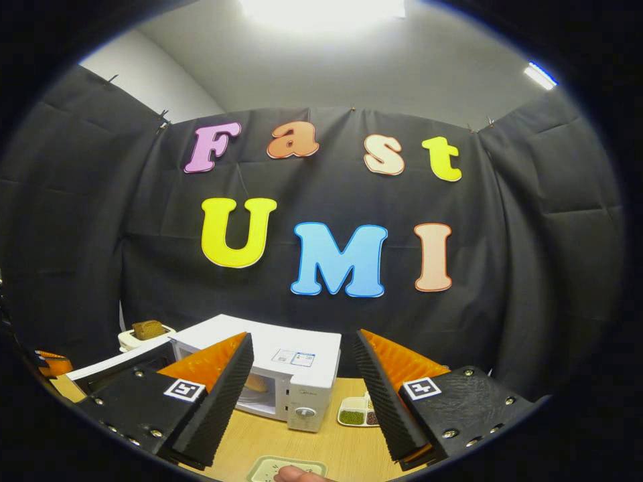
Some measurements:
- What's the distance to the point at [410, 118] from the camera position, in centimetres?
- 96.6 cm.
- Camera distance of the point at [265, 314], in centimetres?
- 82.8 cm.
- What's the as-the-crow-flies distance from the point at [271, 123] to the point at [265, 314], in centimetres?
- 105.5 cm.
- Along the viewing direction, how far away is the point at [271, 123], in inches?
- 37.2 in.
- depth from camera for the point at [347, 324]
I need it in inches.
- 32.6 in.
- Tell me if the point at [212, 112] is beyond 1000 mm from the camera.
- Yes.
